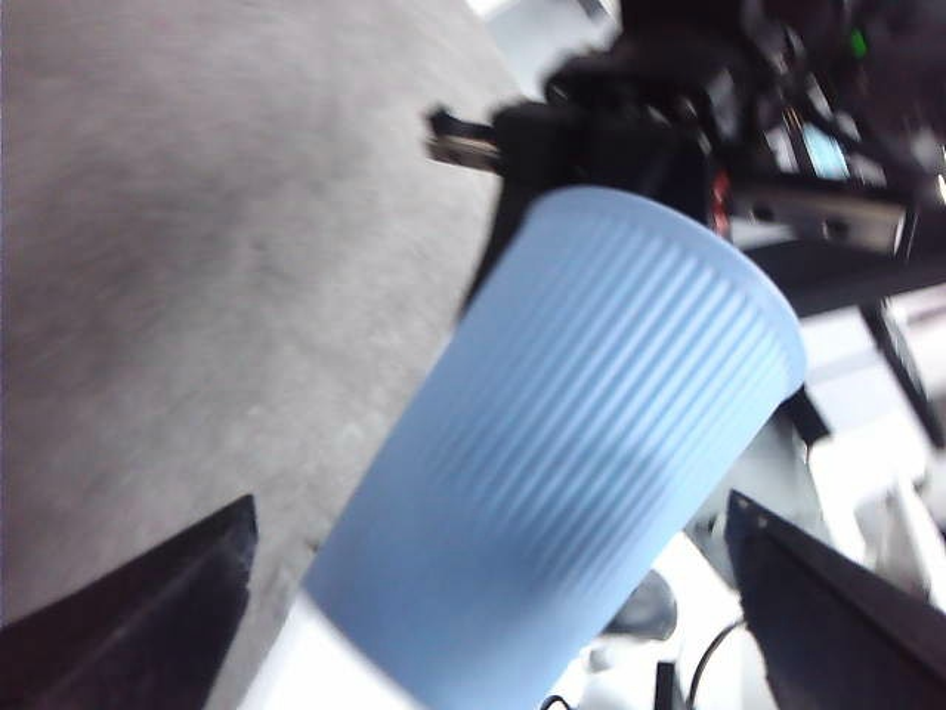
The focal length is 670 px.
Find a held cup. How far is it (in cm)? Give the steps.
Position in the image: (577, 460)
Endpoints: (370, 660), (716, 236)
Size in the image = √((716 - 370)² + (660 - 236)²) = 547 px
Actual size ≈ 10.2 cm
Depth = focal length · actual size / size in the image = 670 · 10.2 / 547 = 12.5 cm
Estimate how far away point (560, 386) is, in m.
0.126
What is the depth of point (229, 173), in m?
0.372
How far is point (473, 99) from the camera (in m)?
0.681
